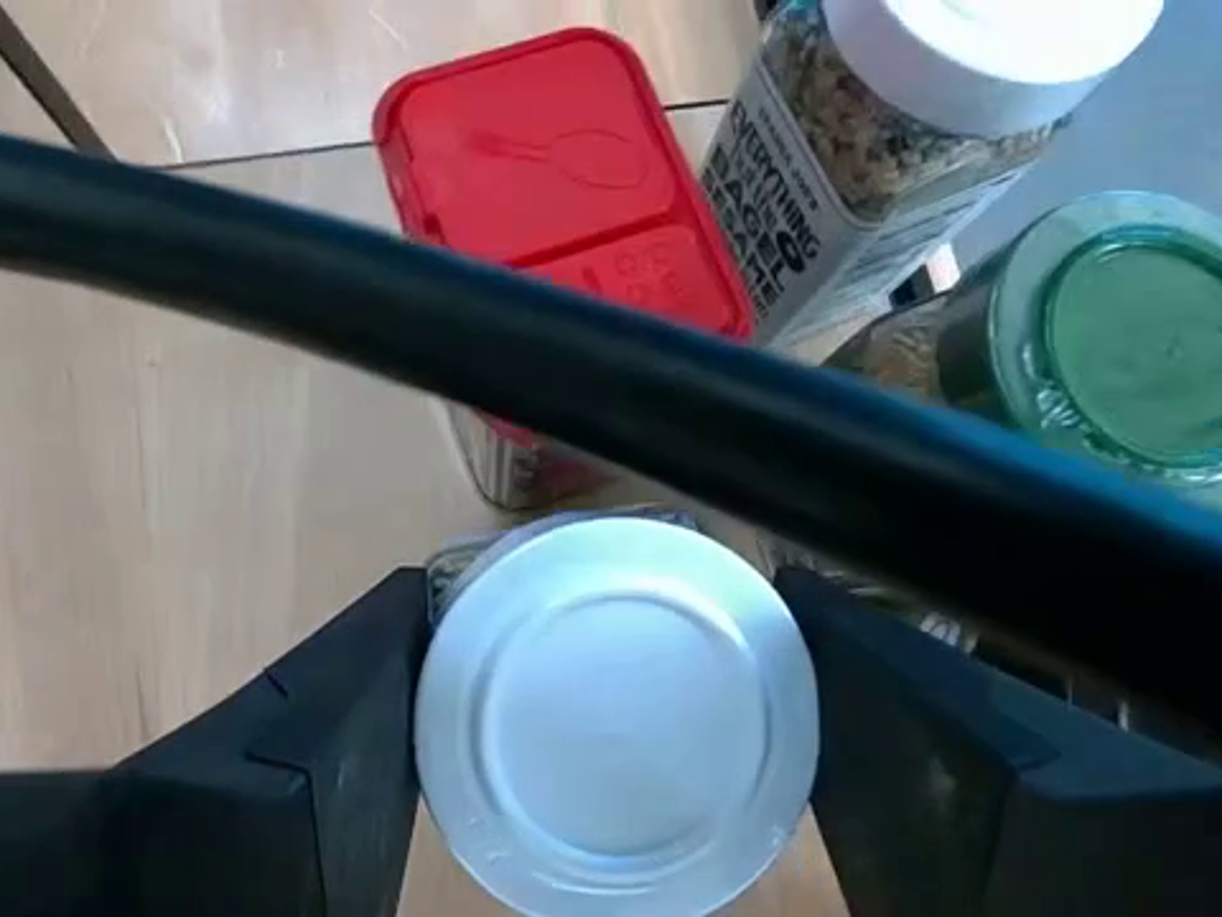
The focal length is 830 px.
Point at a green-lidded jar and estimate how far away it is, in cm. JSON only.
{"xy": [1149, 345], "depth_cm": 9.5}
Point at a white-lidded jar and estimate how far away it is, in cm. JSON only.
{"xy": [920, 115], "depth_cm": 11.5}
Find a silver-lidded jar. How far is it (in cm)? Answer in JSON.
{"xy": [617, 714], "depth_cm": 8.1}
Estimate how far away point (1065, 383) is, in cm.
9.5
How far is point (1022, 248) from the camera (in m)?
0.103
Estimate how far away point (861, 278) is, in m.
0.165
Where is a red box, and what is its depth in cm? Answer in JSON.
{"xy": [563, 189], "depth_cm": 11.9}
